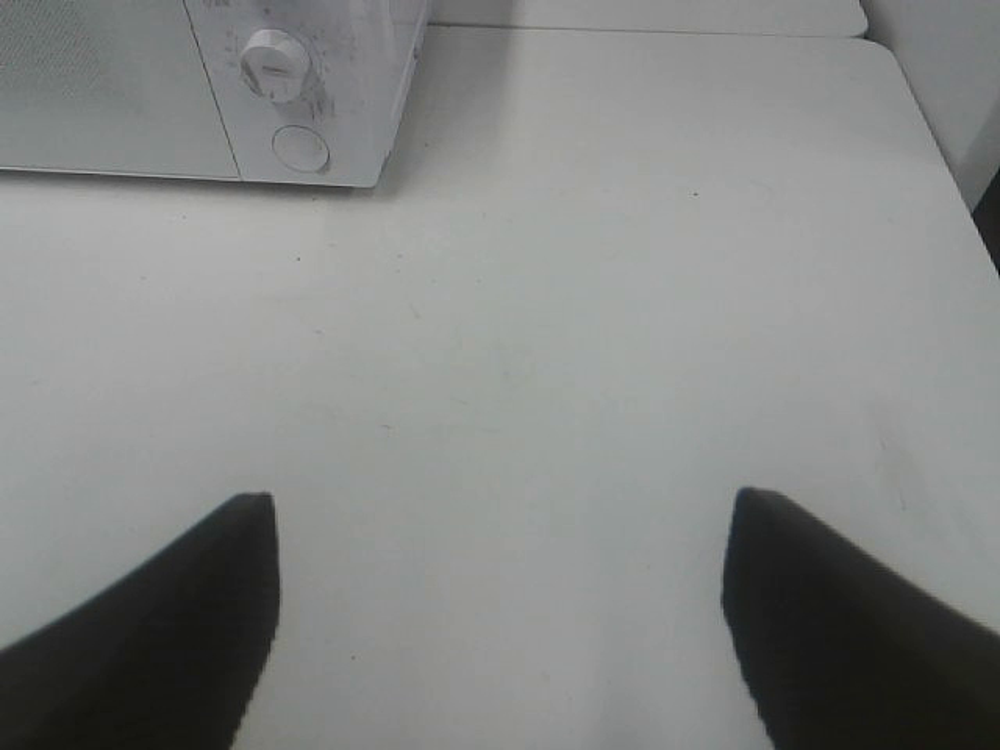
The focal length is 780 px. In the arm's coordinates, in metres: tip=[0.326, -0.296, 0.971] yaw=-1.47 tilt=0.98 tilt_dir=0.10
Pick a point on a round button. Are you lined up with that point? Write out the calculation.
Round button: at (303, 152)
Spot straight below the gripper: below the image
Offset right in the image: about -0.118 m
Offset up in the image: about 0.350 m
Image right, in the arm's axes = (cos(yaw), sin(yaw)) = (cos(-1.47), sin(-1.47)) = (0.101, -0.995)
Image up, in the arm's axes = (-sin(yaw), cos(yaw)) = (0.995, 0.101)
Move = offset right * image right + offset up * image up = -0.118 * (0.101, -0.995) + 0.350 * (0.995, 0.101) = (0.336, 0.153) m
Goal = tip + move = (0.326, -0.296) + (0.336, 0.153) = (0.662, -0.143) m
Distance to move = sqrt(0.336^2 + 0.153^2) = 0.369 m
Lined up (within 0.02 m)? 0.369 >= 0.02, so no
